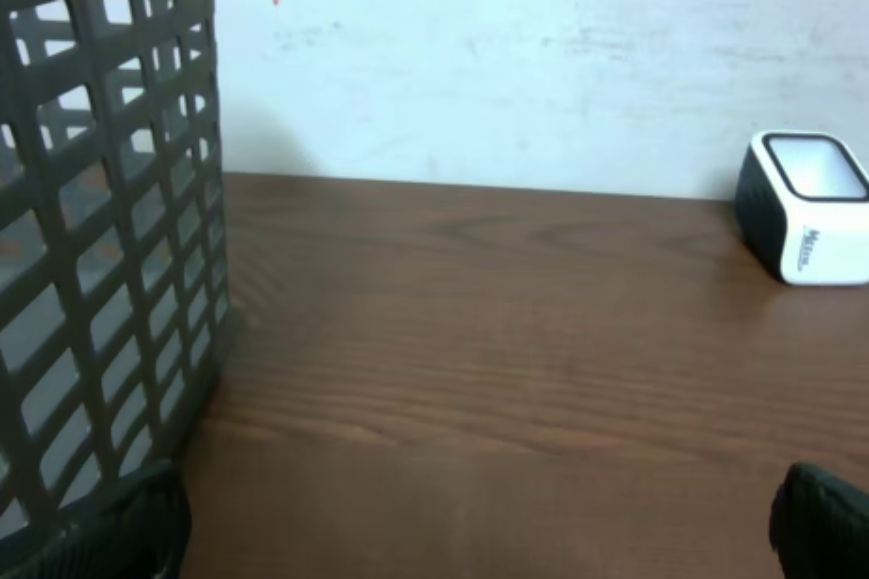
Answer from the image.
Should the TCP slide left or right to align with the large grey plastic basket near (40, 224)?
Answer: Left
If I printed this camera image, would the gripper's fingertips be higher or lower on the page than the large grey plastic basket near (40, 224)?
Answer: Lower
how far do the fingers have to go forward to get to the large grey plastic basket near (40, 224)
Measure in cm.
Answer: About 8.8 cm
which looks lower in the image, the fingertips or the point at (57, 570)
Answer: The point at (57, 570)
